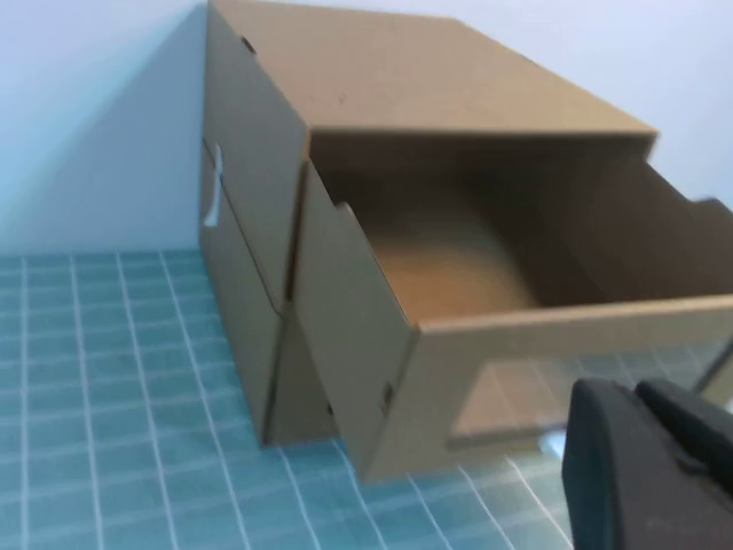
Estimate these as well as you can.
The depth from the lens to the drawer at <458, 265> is 56.0 centimeters.
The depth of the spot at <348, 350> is 39.1 centimeters.
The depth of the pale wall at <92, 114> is 66.3 centimeters.
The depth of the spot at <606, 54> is 80.1 centimeters.
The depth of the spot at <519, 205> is 64.7 centimeters.
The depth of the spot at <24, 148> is 66.3 centimeters.
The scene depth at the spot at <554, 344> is 36.0 centimeters.
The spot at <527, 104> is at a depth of 51.0 centimeters.
